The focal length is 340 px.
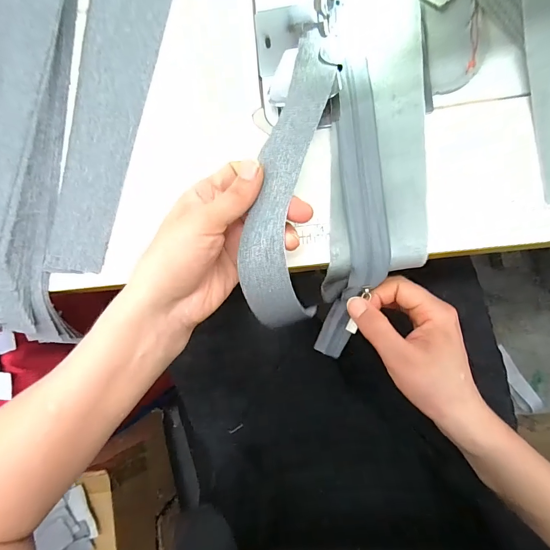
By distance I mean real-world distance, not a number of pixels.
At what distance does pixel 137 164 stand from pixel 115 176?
0.077 feet

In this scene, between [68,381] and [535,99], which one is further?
[535,99]

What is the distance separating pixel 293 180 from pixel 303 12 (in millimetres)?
195

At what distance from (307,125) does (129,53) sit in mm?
199

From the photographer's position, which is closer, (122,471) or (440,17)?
(440,17)

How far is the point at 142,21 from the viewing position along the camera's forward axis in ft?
1.05

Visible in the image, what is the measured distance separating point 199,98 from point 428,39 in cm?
21.3

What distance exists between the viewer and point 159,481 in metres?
0.62

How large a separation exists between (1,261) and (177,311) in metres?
0.19

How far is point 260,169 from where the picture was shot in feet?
0.75

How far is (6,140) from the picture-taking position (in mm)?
305

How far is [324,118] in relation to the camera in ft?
0.96

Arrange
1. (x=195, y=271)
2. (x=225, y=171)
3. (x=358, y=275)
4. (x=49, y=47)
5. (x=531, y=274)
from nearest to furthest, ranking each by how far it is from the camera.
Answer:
(x=195, y=271), (x=225, y=171), (x=358, y=275), (x=49, y=47), (x=531, y=274)

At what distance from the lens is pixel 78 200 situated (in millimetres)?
307

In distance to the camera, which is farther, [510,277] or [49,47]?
[510,277]

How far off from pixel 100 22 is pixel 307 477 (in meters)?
0.50

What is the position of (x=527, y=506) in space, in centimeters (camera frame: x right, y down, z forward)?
(19.0, 17.5, 25.7)

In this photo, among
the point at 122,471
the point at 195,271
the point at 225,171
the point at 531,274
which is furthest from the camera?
the point at 531,274

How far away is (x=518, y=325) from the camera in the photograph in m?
0.89

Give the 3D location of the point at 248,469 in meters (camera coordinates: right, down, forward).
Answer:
(-0.029, 0.218, 0.380)

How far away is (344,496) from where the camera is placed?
13.38 inches

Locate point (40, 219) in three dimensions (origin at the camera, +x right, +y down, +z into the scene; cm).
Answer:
(-21.1, -5.0, 30.6)

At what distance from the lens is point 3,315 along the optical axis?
1.013ft
